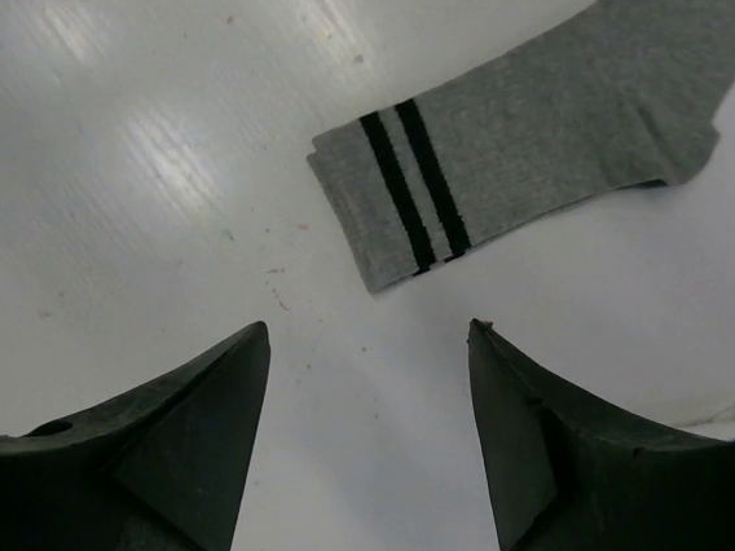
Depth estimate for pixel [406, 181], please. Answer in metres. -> Approximately 0.253 metres.
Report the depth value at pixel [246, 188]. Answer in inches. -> Approximately 10.2 inches.
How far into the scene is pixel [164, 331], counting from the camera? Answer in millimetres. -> Approximately 275 millimetres.
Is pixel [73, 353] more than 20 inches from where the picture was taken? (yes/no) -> No.
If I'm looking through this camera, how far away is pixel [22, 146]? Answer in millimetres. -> Approximately 255 millimetres.
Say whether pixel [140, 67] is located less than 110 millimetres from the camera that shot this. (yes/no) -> No.
